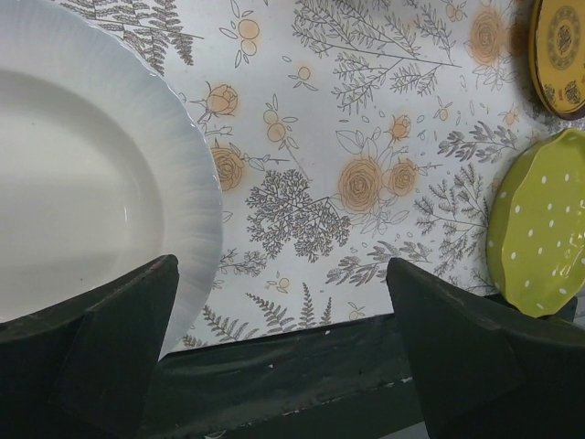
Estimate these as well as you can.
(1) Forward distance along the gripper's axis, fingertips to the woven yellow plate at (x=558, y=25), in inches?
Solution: Around 10.6 in
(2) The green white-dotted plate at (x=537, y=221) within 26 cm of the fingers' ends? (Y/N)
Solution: N
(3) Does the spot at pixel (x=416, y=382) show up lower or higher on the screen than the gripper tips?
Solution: Lower
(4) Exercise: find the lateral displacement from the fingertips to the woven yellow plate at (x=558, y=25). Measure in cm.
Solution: Right: 25.2 cm
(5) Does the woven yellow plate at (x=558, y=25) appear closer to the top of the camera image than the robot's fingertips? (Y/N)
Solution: Y
